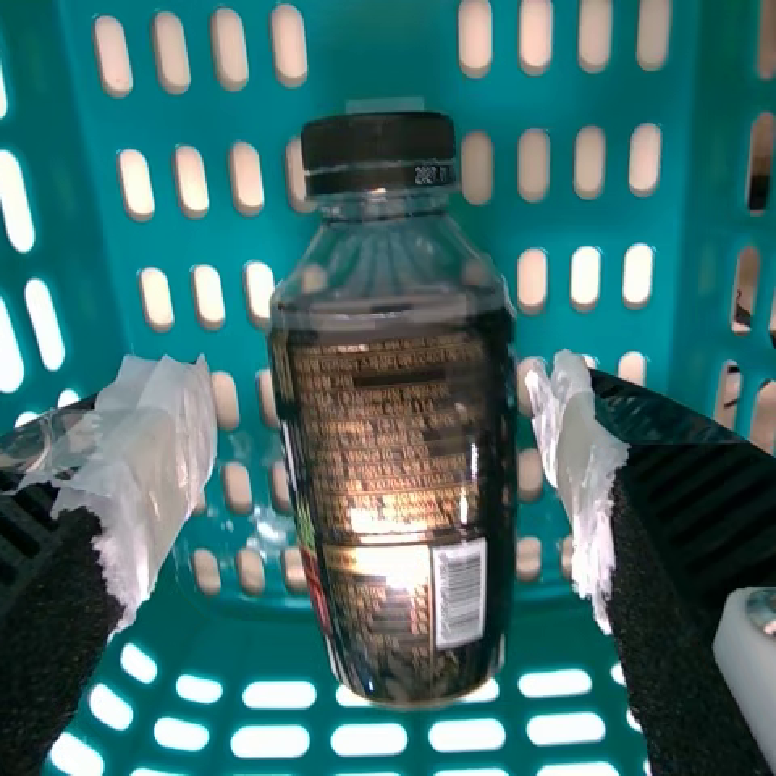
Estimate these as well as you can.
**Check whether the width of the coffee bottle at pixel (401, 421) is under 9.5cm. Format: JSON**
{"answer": true}

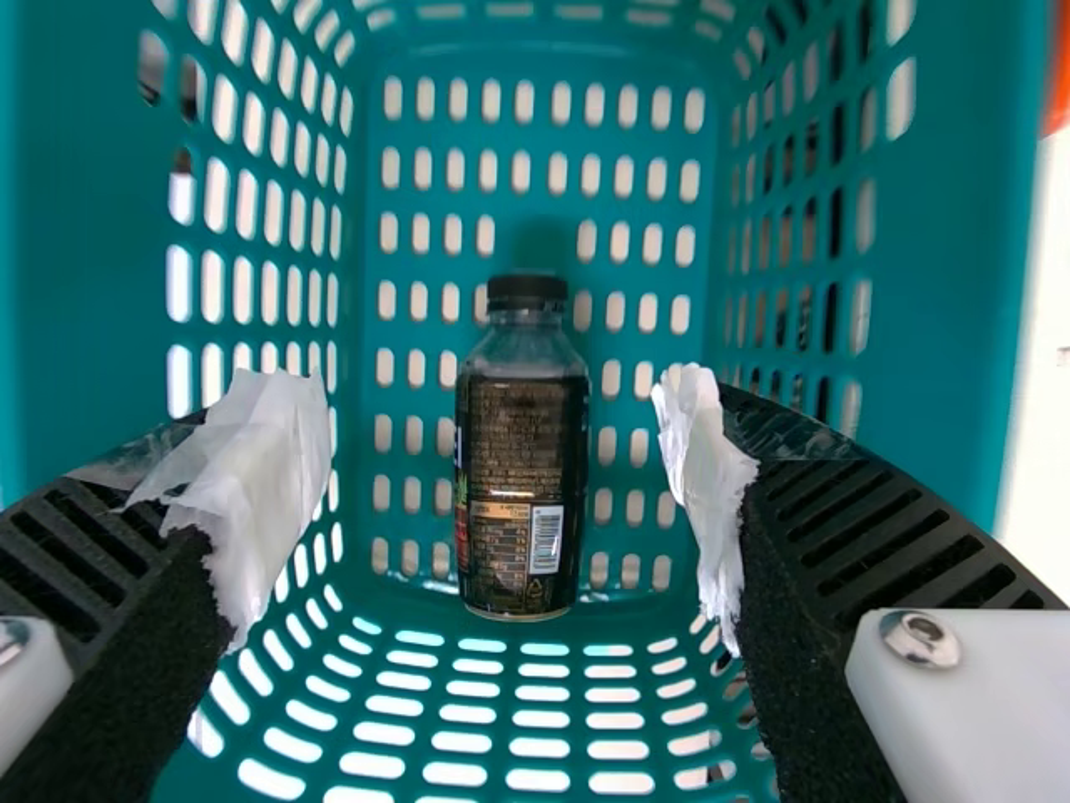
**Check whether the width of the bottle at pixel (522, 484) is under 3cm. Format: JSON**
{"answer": false}

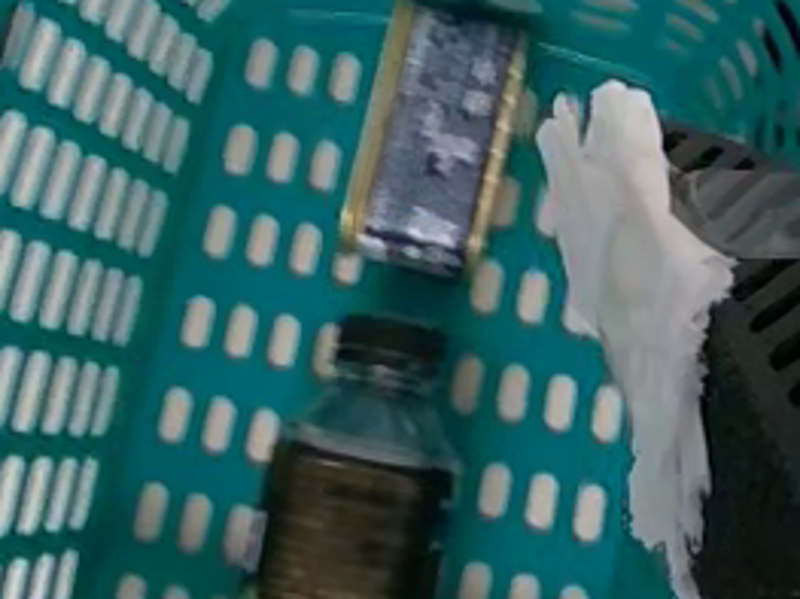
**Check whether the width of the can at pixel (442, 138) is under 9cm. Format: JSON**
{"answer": true}

